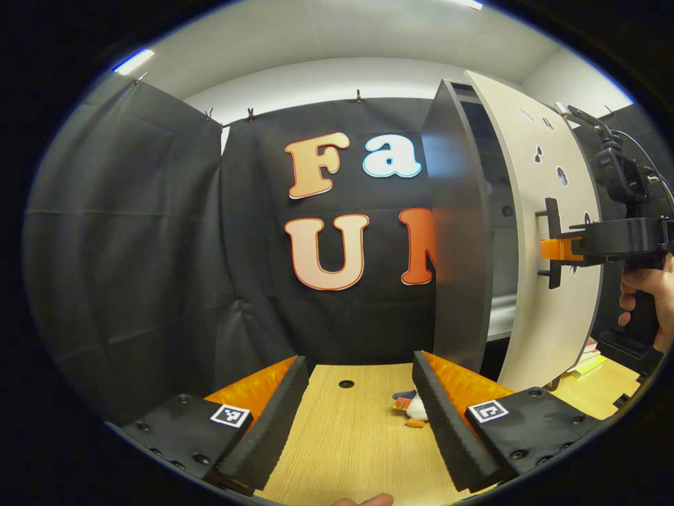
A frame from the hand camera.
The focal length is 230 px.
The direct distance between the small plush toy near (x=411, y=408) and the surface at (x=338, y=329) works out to 46.2 centimetres.
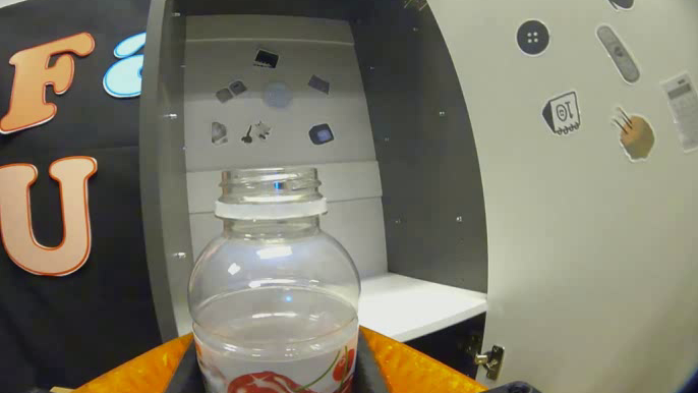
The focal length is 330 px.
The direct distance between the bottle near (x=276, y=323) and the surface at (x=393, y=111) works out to 51.0 centimetres.
